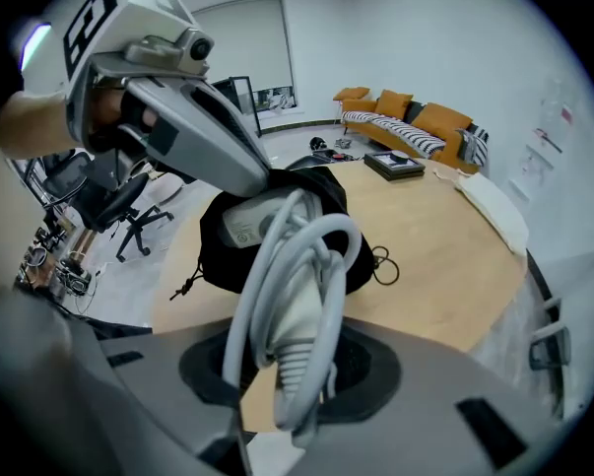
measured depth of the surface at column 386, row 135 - 46.1in
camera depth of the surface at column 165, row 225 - 43.5in
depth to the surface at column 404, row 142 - 39.7in
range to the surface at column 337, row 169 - 15.1in
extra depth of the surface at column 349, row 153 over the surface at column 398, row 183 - 44.8in
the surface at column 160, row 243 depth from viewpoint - 38.5in
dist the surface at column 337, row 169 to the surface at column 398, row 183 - 6.5in
